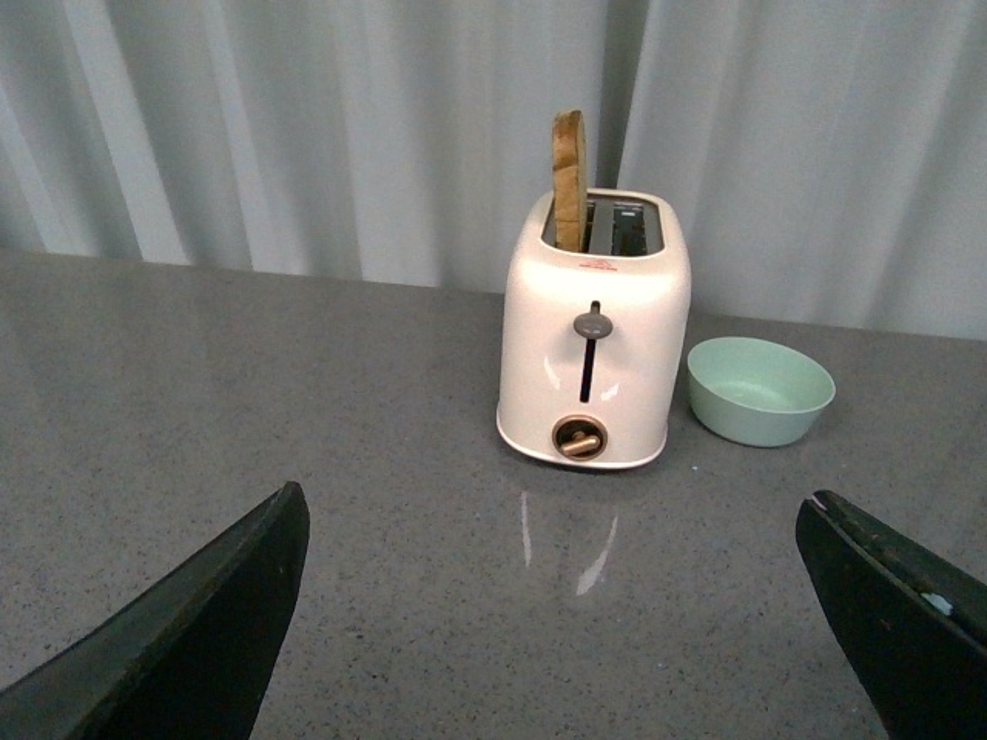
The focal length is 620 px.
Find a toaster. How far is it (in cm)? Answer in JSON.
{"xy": [594, 316], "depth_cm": 37.5}
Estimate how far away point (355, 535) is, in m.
0.412
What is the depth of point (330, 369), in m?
0.599
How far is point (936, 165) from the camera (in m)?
0.601
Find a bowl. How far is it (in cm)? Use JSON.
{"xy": [759, 393], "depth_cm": 57.1}
